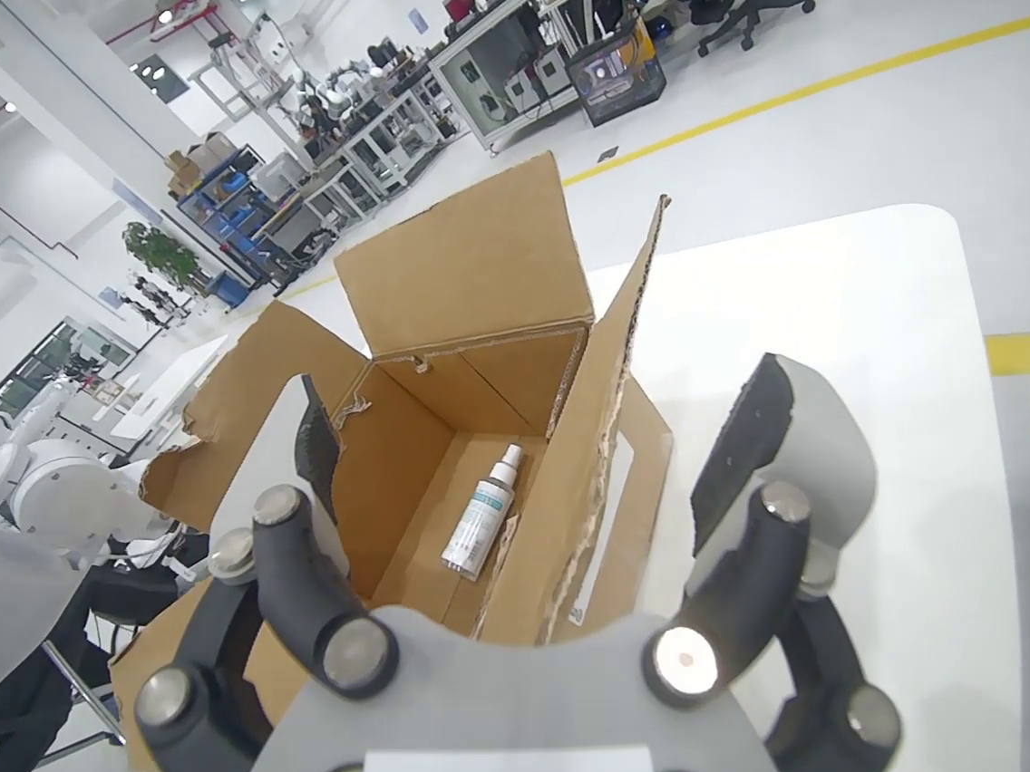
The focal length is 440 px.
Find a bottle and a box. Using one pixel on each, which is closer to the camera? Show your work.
Bottle: at (480, 525), depth ≈ 42.4 cm
Box: at (471, 302), depth ≈ 37.8 cm
Compare the depths: 37.8 < 42.4
Answer: box
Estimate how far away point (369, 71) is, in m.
4.963
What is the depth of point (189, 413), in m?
0.393
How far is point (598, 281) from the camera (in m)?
0.628
